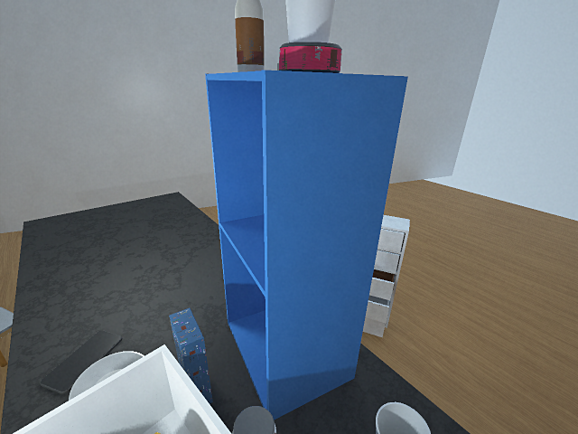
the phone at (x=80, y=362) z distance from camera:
67.2 cm
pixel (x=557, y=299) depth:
209.0 cm
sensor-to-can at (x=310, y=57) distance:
35.8 cm
